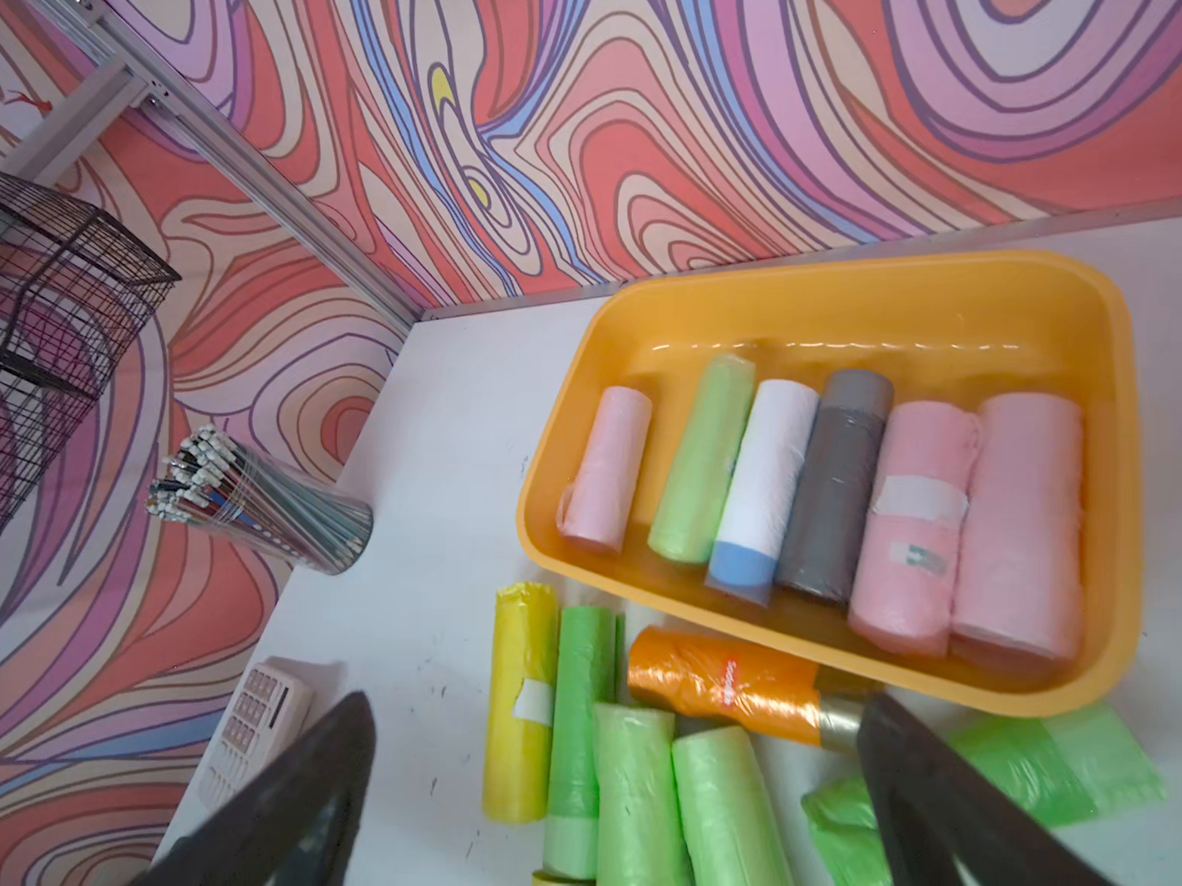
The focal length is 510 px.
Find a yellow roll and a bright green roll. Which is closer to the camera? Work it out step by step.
Yellow roll: pixel (526, 623), depth ≈ 38.5 cm
Bright green roll: pixel (641, 843), depth ≈ 28.0 cm
Depths: 28.0 < 38.5
Answer: bright green roll
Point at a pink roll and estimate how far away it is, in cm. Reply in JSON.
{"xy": [933, 435], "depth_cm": 30.4}
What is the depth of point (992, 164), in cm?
39.5
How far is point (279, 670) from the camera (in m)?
0.532
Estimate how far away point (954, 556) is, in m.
0.278
